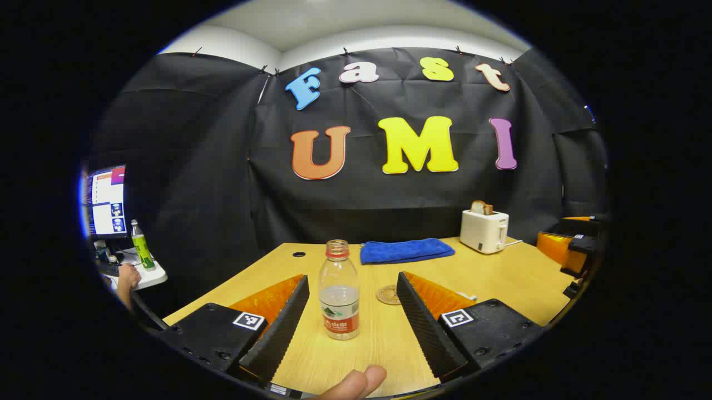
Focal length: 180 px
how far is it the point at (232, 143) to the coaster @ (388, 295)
about 90.4 cm

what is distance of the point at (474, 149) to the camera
about 60.3 cm

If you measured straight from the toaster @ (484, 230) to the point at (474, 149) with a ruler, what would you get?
about 39.3 cm

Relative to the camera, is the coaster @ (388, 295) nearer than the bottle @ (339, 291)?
nope

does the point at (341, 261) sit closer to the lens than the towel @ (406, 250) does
yep

